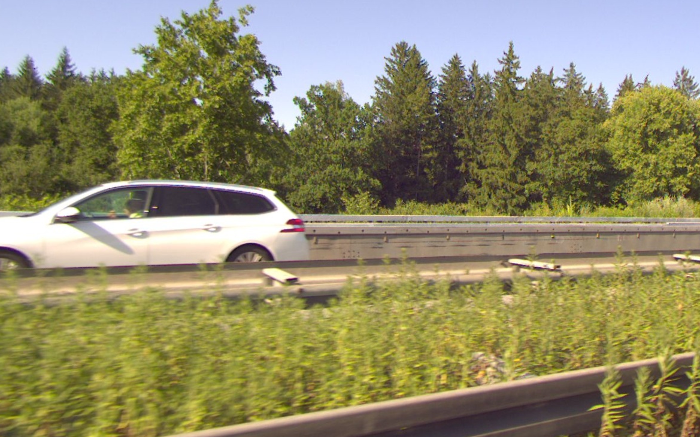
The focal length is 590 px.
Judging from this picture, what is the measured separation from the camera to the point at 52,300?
277 centimetres

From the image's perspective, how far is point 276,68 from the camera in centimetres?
2170

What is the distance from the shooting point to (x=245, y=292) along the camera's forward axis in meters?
2.94

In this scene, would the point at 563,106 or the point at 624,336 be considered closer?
the point at 624,336

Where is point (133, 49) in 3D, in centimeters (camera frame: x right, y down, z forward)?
(-639, -488, 1860)

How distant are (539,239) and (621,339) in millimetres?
11115

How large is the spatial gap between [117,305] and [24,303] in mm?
410

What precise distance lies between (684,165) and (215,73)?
196 feet

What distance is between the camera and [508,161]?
7268 cm

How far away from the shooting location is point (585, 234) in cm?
1413

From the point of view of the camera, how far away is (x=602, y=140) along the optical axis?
67456 mm

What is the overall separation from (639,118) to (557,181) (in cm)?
1197

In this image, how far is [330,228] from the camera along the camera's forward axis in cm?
863

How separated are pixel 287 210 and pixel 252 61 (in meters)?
12.7

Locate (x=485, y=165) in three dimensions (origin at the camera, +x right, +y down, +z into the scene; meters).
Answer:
(17.26, -6.41, 73.36)

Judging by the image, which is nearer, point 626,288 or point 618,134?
point 626,288

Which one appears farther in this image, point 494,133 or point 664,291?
point 494,133

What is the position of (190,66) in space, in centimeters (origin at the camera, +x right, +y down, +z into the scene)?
(-496, -465, 1941)

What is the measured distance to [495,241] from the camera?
13029 millimetres

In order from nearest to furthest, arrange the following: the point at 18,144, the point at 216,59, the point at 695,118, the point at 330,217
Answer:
the point at 330,217
the point at 216,59
the point at 695,118
the point at 18,144

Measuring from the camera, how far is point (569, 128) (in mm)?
66048

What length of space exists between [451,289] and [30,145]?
78.5 m

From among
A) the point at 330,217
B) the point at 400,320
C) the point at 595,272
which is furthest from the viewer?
the point at 330,217
